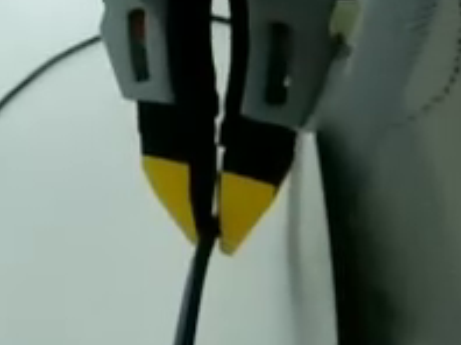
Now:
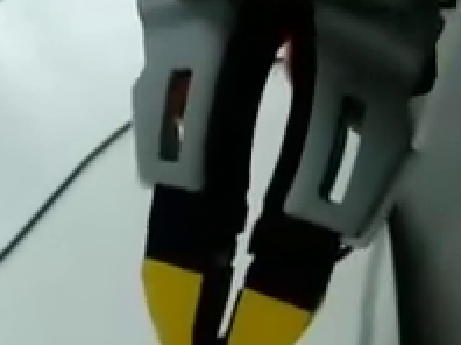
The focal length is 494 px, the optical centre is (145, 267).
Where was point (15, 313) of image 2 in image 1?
out of view
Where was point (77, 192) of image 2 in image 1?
out of view
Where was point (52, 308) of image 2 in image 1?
out of view
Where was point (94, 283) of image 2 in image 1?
[14, 224]
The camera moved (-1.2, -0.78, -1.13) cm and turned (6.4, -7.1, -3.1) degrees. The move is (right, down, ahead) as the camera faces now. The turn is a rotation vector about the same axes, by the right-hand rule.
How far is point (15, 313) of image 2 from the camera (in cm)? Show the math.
In image 1: out of view, so can't triangulate
Estimated depth ~ 39.1 cm
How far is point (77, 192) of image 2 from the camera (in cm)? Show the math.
In image 1: out of view, so can't triangulate
Estimated depth ~ 47.1 cm
